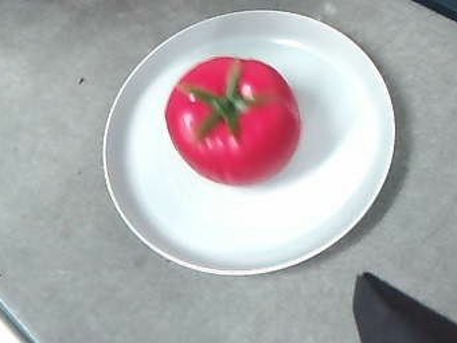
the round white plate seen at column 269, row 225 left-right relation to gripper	right
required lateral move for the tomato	right
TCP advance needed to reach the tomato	23 centimetres
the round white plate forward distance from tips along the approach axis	22 centimetres
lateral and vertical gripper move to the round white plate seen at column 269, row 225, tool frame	right: 7 centimetres, down: 11 centimetres
